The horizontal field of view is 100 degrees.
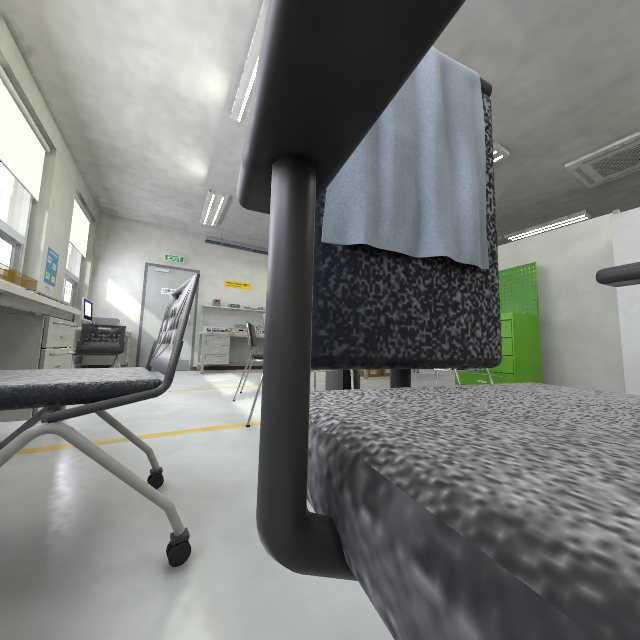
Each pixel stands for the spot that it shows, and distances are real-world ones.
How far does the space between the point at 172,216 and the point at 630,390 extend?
660.8 centimetres

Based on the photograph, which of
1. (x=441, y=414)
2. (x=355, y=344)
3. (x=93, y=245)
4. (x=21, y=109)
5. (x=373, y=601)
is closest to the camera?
(x=373, y=601)

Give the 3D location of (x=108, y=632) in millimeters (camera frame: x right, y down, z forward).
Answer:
(-404, 596, 509)

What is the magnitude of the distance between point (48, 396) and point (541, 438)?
80.8cm

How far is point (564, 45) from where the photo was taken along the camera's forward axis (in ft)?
6.85

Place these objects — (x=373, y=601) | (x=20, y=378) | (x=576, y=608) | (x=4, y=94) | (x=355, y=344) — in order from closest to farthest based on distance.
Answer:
(x=576, y=608) → (x=373, y=601) → (x=355, y=344) → (x=20, y=378) → (x=4, y=94)

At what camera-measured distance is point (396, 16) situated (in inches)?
3.44

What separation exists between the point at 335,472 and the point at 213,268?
6.34 m

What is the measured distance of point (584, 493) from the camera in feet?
0.33

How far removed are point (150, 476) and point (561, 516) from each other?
130.0cm

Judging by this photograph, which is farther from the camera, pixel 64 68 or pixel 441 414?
pixel 64 68

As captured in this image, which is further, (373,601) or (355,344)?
(355,344)

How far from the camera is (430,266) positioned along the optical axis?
440mm

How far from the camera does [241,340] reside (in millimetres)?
6095

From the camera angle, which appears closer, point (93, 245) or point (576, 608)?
point (576, 608)

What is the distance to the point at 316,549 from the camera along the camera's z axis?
137mm

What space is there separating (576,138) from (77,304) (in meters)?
7.45

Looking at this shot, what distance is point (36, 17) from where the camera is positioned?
199.3 centimetres

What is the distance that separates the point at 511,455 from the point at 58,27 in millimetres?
3678

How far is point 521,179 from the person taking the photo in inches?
146.41

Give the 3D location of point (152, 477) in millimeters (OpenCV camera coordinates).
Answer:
(-632, 594, 1005)

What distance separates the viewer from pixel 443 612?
8.2cm

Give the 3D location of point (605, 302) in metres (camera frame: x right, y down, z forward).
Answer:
(2.885, -0.177, 2.694)
